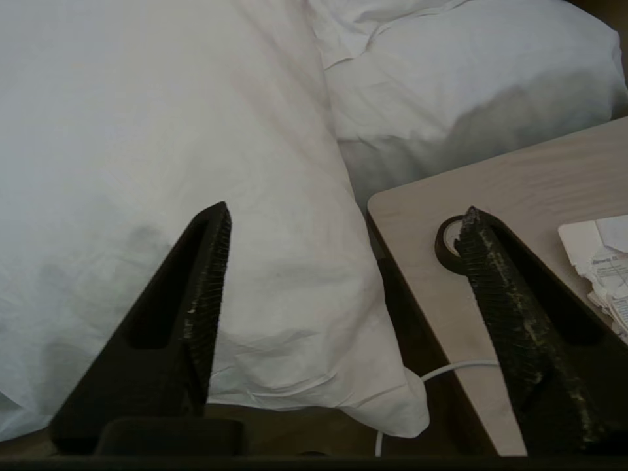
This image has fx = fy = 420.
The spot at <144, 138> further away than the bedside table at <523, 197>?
No
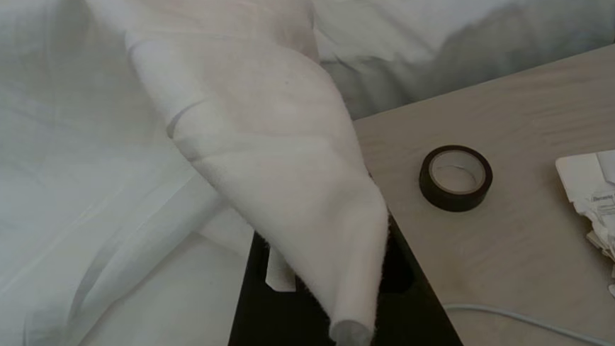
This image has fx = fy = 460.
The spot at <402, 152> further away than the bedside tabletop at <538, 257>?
Yes
